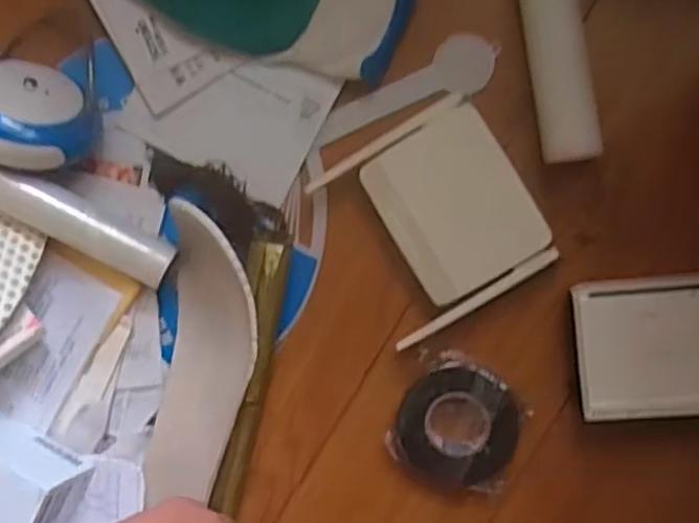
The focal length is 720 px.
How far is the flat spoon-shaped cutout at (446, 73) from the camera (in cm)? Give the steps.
Opposite edges: (330, 113), (497, 54)
Actual size ≈ 12.7 cm
Size in pixels = √((497 − 330)² + (113 − 54)²) = 177 px
Depth = focal length × actual size ÷ size in pixels = 720 × 12.7 ÷ 177 = 51.7 cm
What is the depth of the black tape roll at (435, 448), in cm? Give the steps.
Opposite edges: (402, 399), (514, 454)
Actual size ≈ 8.7 cm
Size in pixels = √((514 − 402)² + (454 − 399)²) = 125 px
Depth = focal length × actual size ÷ size in pixels = 720 × 8.7 ÷ 125 = 50.1 cm
